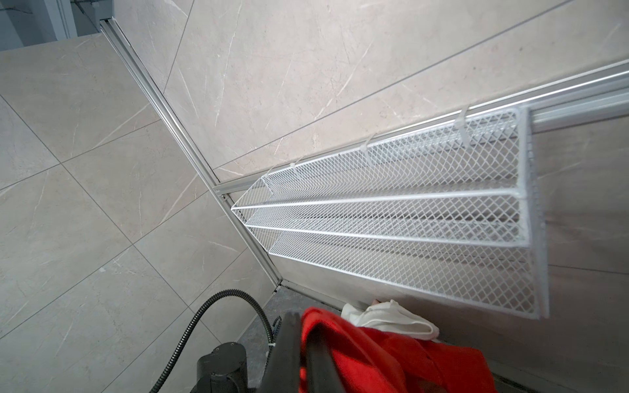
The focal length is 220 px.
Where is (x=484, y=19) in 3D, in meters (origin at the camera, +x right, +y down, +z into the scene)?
(0.156, -0.141, 0.188)

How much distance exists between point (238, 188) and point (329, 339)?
0.573m

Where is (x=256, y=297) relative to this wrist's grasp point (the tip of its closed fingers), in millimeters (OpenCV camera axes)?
(-177, 320, 775)

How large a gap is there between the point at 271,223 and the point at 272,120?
7.24 inches

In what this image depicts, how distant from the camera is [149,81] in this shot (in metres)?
0.662

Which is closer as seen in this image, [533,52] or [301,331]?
[301,331]

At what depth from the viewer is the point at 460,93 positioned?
8.92 inches

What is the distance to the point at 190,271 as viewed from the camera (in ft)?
2.385

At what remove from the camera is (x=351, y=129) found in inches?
13.03

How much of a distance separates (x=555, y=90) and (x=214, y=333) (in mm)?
929

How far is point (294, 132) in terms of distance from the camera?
16.05 inches

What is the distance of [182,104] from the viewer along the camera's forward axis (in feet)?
2.072

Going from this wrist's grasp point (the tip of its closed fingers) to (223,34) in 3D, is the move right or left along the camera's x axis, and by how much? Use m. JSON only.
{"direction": "left", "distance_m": 0.131}

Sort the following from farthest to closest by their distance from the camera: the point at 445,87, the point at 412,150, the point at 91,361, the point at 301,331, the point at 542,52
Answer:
the point at 91,361 → the point at 412,150 → the point at 445,87 → the point at 542,52 → the point at 301,331

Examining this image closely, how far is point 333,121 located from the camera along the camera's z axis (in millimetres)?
342

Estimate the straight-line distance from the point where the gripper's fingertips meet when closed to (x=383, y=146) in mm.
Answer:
237

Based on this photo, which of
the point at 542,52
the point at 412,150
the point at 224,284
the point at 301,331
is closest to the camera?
the point at 301,331

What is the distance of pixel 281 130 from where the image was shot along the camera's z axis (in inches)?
16.79

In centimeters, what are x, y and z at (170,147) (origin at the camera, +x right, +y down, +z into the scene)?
(-42.1, -15.1, 71.3)

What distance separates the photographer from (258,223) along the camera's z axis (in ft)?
1.402

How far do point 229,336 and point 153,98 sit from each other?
2.581 ft

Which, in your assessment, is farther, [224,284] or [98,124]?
[224,284]

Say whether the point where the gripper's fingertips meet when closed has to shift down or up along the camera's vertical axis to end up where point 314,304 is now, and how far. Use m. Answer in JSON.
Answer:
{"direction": "down", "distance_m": 0.266}

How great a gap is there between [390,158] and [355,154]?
47mm

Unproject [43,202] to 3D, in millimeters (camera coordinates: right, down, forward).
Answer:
(-625, 12, 534)

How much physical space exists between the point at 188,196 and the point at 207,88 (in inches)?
14.46

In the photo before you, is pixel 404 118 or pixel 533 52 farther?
pixel 404 118
